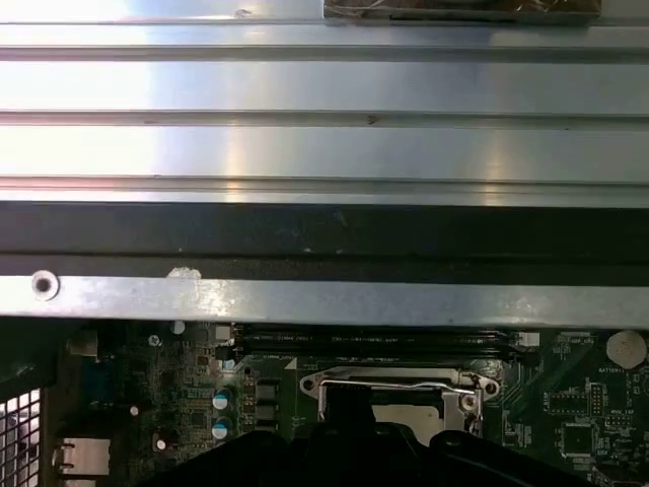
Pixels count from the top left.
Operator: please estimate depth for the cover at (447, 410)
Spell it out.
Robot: Twenty centimetres.
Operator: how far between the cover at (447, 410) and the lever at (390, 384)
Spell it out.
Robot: Three centimetres.
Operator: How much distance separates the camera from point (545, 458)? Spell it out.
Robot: Twenty centimetres.
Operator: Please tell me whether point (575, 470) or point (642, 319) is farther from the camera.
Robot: Point (575, 470).
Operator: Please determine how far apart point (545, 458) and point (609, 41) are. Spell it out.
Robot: Twenty-four centimetres.
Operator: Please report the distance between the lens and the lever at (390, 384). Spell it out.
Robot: Twenty-one centimetres.
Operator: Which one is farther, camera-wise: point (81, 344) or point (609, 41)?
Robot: Point (609, 41).
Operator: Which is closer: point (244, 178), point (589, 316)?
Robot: Point (589, 316).
